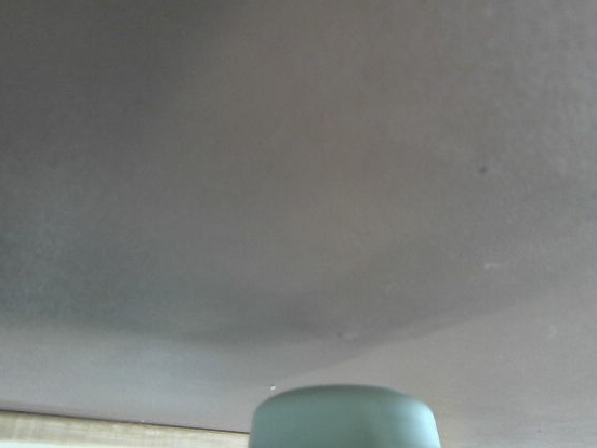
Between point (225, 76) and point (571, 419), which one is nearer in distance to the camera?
point (225, 76)

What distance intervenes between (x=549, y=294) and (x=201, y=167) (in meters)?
0.10

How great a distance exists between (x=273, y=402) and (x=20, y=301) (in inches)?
3.39

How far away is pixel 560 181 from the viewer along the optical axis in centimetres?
9.1

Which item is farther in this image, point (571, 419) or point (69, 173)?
point (571, 419)

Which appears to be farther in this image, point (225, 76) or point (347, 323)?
point (347, 323)

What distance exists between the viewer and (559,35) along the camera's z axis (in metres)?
0.06

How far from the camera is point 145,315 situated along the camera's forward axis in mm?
158

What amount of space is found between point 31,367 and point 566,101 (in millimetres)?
228

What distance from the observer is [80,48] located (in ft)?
0.22

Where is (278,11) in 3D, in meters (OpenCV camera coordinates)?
(-0.002, -0.026, 0.060)

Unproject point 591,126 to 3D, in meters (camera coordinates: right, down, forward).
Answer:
(0.046, -0.015, 0.078)

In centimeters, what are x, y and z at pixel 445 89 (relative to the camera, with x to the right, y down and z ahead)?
(2.1, -1.9, 7.1)

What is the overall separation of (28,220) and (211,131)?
0.172ft

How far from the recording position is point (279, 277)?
132mm

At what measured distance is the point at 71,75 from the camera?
70mm

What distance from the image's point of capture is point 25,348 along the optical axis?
0.19 meters

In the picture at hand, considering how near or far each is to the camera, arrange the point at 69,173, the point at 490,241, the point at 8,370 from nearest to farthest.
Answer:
the point at 69,173, the point at 490,241, the point at 8,370

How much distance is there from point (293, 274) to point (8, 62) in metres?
0.08

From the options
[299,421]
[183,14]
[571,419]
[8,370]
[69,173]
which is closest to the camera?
[183,14]

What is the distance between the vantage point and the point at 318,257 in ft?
0.39

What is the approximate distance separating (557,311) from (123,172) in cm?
13.0

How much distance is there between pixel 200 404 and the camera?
0.942 feet
